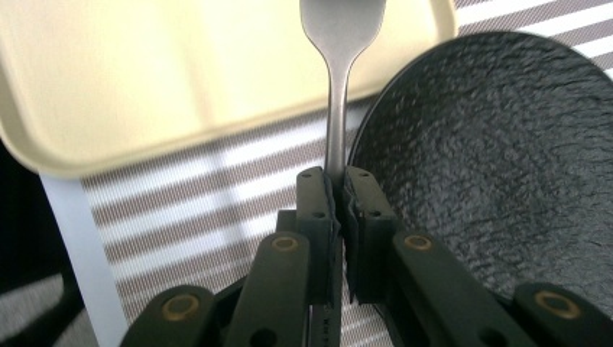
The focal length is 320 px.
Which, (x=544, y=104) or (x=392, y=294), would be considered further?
(x=544, y=104)

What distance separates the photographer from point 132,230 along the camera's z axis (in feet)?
0.609

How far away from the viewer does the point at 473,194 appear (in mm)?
203

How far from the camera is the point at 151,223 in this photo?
0.187 meters

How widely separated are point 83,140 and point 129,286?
0.295 ft

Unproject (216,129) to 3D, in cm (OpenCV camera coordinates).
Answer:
(-5.4, -2.6, 19.0)

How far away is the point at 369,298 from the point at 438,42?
0.607ft

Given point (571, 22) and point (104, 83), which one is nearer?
point (104, 83)

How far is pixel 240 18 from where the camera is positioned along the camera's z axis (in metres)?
0.192

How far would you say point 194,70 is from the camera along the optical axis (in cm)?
18.9

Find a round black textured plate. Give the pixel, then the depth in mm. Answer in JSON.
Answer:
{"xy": [498, 152], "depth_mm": 204}

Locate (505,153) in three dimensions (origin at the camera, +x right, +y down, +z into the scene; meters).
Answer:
(0.131, -0.013, 0.205)

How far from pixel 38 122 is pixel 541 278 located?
326mm

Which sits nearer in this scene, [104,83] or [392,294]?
[392,294]

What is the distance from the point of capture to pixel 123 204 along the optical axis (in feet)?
0.605

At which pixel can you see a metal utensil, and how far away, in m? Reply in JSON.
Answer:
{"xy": [336, 87], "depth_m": 0.096}

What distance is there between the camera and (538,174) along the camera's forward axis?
208mm

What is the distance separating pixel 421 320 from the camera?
0.056 m

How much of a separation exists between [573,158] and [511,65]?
0.077m
